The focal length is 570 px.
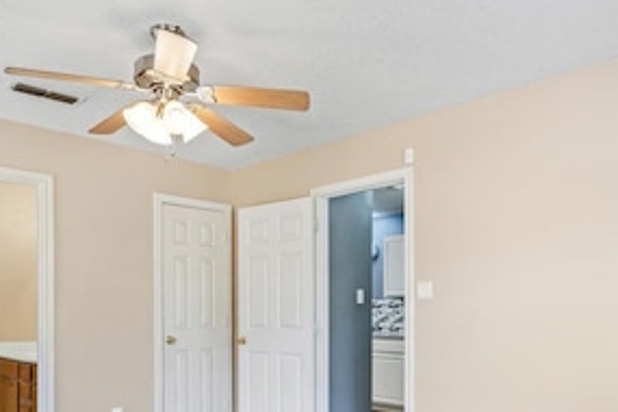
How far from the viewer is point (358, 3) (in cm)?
265

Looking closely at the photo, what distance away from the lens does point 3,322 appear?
5.31 m

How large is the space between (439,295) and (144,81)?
2192 millimetres

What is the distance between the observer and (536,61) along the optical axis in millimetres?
3202

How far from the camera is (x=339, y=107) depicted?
3.83 m

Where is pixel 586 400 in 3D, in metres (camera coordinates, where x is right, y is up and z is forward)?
(1.49, -1.05, 2.93)

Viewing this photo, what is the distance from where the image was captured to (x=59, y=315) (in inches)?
161

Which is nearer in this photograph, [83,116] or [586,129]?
[586,129]

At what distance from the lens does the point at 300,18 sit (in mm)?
2761

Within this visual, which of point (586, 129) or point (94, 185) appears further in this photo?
point (94, 185)

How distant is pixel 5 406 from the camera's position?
16.3 ft

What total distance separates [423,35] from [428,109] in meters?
0.99

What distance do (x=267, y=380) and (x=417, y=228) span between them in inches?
72.4

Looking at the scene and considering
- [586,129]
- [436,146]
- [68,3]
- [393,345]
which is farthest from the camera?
[393,345]

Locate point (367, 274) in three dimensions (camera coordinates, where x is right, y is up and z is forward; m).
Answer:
(0.51, -0.62, 4.93)

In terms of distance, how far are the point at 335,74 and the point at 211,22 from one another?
0.83 m

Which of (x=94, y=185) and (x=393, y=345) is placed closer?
(x=94, y=185)

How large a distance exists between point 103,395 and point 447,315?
2.66m

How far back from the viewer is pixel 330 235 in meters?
4.62

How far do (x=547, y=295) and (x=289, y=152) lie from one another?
243 cm

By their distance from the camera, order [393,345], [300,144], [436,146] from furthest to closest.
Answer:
1. [393,345]
2. [300,144]
3. [436,146]

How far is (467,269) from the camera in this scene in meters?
3.57

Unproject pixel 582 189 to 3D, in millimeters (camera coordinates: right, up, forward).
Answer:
(1479, 62, 3159)
